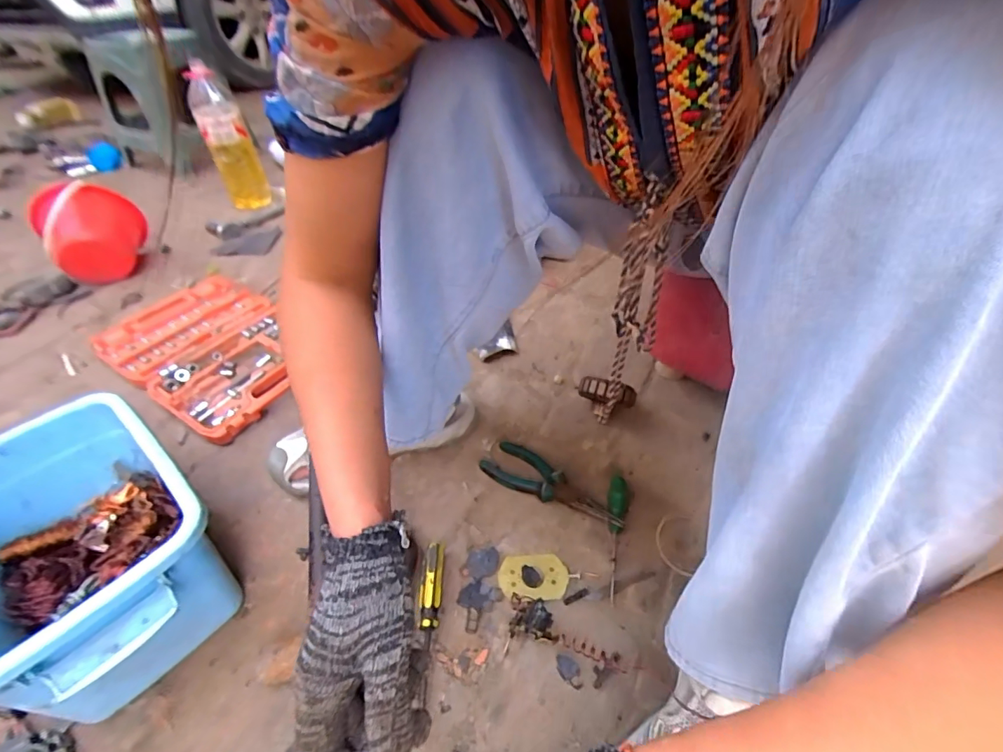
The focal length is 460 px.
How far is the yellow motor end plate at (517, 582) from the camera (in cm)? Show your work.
Edges: (497, 577), (570, 577)
Real size across the line of sight: about 8.0 cm
Apparent size = 570 - 497 = 73 px
Depth = focal length * real size / apparent size = 460 * 8.0 / 73 = 50.4 cm
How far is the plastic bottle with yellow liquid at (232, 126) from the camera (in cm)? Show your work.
Edges: (192, 59), (258, 208)
Real size across the line of sight: about 40.4 cm
Apparent size = sqrt((258 - 192)^2 + (208 - 59)^2) = 163 px
Depth = focal length * real size / apparent size = 460 * 40.4 / 163 = 114.0 cm
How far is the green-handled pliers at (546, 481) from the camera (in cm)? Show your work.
Edges: (482, 457), (622, 527)
Real size across the line of sight: about 19.6 cm
Apparent size = sqrt((622 - 482)^2 + (527 - 457)^2) = 157 px
Depth = focal length * real size / apparent size = 460 * 19.6 / 157 = 57.4 cm
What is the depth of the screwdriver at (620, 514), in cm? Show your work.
Edges: (614, 473), (613, 603)
Real size across the line of sight: about 14.9 cm
Apparent size = sqrt((614 - 613)^2 + (603 - 473)^2) = 130 px
Depth = focal length * real size / apparent size = 460 * 14.9 / 130 = 52.7 cm
